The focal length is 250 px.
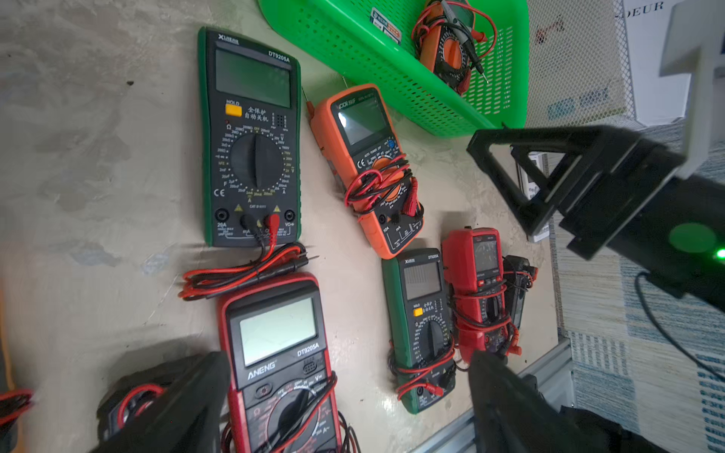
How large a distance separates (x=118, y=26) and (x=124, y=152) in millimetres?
90

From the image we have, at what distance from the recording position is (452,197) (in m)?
0.397

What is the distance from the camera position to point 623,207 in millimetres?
140

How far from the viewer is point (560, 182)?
0.149m

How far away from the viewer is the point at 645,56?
0.368 metres

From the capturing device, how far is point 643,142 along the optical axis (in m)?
0.131

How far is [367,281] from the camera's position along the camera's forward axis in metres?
0.297

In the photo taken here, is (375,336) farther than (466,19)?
No

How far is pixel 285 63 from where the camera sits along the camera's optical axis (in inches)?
9.13

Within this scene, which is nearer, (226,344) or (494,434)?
(494,434)

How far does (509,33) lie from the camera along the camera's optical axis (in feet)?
1.213

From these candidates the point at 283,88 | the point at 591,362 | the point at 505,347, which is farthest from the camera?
the point at 591,362

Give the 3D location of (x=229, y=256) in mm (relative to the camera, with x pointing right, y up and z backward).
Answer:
(-105, -30, -220)

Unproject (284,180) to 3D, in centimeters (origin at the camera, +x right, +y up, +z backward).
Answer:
(-5.9, 3.2, -22.5)

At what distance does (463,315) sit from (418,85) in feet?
0.888

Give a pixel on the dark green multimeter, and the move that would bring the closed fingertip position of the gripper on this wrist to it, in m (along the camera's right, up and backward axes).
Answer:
(251, 137), offset (-0.082, 0.114, -0.116)

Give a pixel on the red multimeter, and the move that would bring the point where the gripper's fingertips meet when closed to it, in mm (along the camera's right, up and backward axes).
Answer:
(279, 352), offset (-58, -51, -111)

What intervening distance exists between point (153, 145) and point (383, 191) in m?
0.197

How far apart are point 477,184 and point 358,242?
0.879 feet
